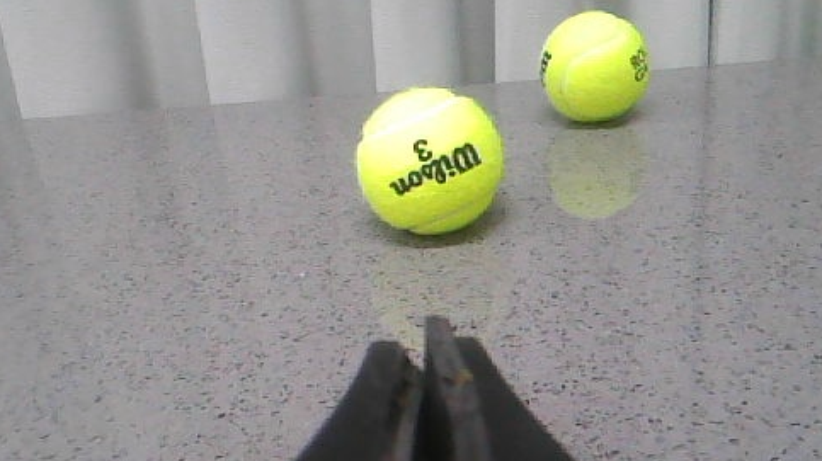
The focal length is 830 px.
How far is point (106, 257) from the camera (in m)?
0.42
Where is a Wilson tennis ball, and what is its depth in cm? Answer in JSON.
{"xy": [429, 160], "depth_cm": 37.2}
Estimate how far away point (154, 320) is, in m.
0.35
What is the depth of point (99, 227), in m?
0.46
